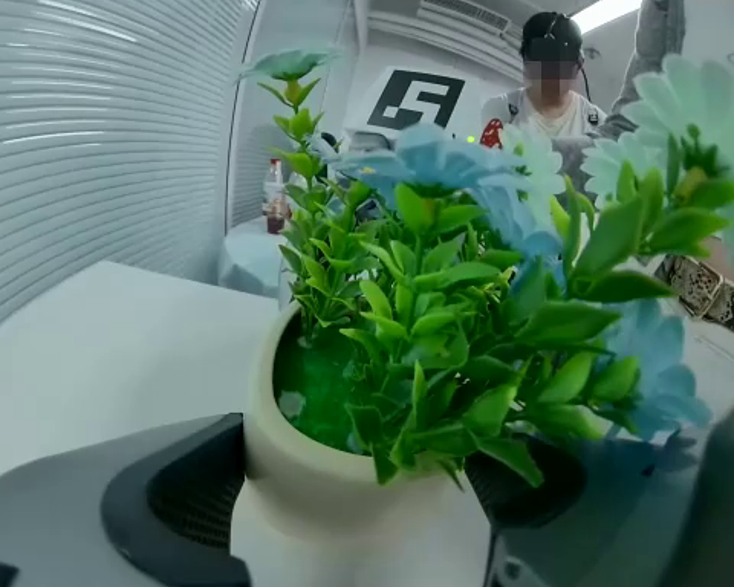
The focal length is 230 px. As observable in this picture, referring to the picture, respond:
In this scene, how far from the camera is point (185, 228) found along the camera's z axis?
0.55 m

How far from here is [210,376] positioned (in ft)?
0.49

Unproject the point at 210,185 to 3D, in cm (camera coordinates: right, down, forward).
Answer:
(-48.7, -34.3, 60.0)

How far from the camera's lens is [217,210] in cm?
67.8

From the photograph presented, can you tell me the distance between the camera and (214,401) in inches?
5.25

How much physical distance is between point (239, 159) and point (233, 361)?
2.724 feet

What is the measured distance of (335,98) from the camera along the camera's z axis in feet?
5.51

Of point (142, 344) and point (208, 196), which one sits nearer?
point (142, 344)

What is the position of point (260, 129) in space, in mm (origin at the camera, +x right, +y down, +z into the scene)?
(-418, -666, 764)

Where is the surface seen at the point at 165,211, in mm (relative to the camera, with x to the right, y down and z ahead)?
(-508, -213, 454)

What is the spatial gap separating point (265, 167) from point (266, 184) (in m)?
0.36

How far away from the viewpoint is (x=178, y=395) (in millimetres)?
126

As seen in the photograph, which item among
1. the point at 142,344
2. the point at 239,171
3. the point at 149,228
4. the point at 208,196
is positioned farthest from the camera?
the point at 239,171

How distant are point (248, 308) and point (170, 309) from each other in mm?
85

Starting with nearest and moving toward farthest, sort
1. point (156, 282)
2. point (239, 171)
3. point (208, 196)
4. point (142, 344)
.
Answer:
1. point (142, 344)
2. point (156, 282)
3. point (208, 196)
4. point (239, 171)

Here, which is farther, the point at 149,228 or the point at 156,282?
the point at 149,228

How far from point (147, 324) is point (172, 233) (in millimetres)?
491

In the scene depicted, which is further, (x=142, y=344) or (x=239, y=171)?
(x=239, y=171)

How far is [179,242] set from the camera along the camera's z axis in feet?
1.75

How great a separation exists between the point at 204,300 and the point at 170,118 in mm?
520

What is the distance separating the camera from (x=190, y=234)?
572 mm

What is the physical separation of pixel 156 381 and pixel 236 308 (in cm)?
11.5

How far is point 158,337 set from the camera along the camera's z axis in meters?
0.16
